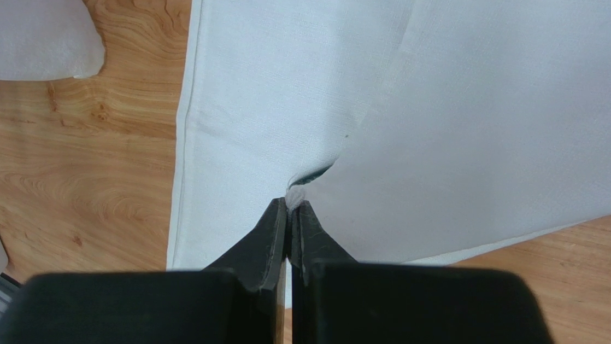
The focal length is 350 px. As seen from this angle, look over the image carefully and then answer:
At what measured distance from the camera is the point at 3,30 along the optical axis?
242 mm

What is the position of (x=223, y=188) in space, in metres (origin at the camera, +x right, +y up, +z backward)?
(-0.068, -0.014, -0.286)

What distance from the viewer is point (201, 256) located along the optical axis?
0.313 meters

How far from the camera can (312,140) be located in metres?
0.241

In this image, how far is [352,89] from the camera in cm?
22.1

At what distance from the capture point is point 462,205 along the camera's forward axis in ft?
0.666

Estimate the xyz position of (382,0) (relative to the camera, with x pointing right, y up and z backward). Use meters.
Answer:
(0.044, 0.099, -0.203)

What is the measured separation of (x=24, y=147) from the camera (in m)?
0.430

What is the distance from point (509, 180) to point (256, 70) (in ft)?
0.568

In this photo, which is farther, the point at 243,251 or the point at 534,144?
the point at 534,144

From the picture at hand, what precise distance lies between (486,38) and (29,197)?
53.9 centimetres

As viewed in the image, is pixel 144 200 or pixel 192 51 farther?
pixel 144 200

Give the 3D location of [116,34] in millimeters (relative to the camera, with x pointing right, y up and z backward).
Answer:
(-173, 126, -311)

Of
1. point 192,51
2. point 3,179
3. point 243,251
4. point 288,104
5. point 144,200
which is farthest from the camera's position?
point 3,179

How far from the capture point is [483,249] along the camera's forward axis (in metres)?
0.204

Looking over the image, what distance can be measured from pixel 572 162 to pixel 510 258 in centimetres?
6.0

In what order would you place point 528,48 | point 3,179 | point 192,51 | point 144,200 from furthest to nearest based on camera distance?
point 3,179
point 144,200
point 192,51
point 528,48

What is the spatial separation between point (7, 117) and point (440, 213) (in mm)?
527

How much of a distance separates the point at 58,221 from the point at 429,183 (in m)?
0.440

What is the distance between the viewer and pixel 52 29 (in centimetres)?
27.6

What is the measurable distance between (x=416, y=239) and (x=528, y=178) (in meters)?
0.069

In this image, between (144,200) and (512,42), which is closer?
(512,42)

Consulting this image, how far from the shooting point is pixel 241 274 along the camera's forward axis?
7.5 centimetres
